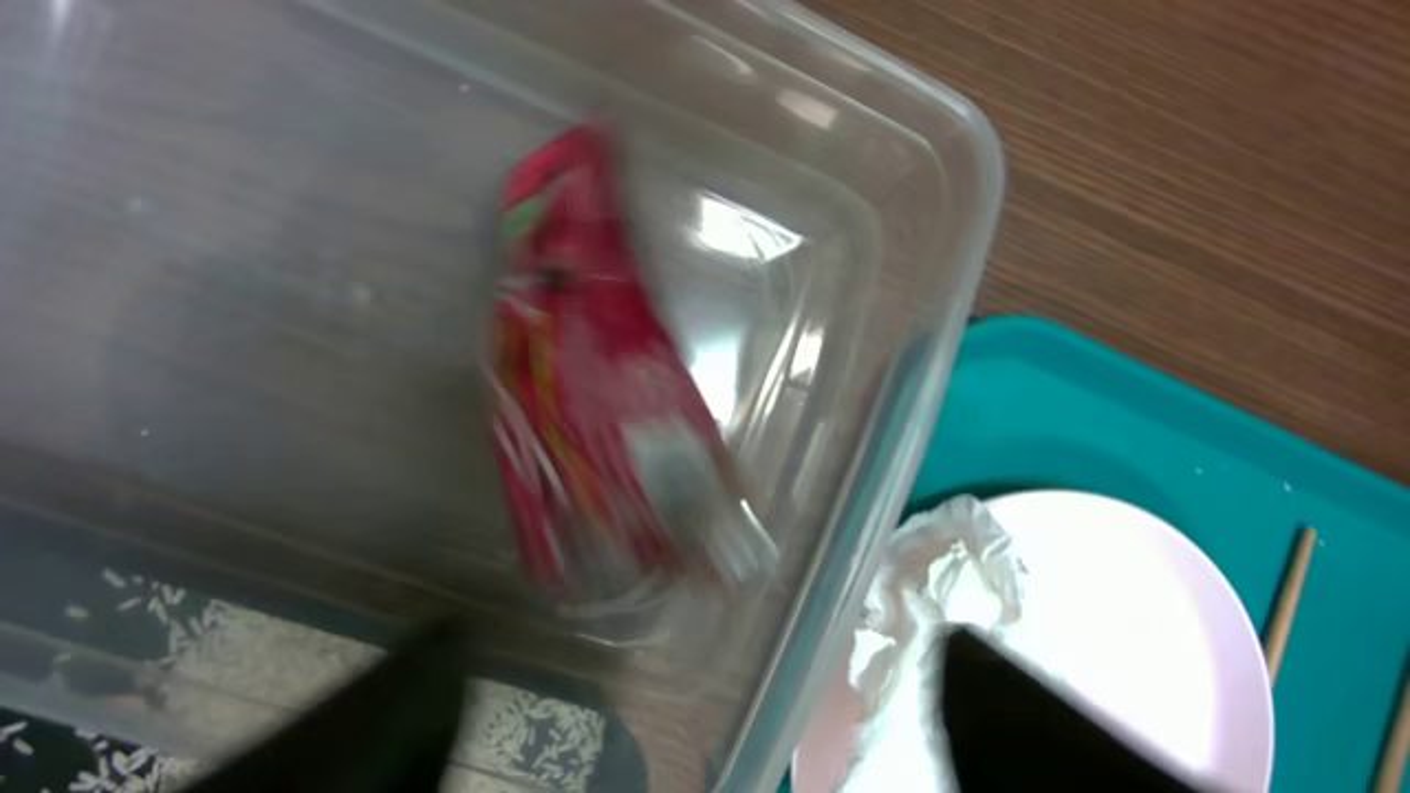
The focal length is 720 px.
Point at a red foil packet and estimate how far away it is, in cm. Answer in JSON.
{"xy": [587, 377], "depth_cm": 22.1}
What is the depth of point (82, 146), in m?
0.220
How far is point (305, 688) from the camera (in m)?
0.231
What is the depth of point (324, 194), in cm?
23.2
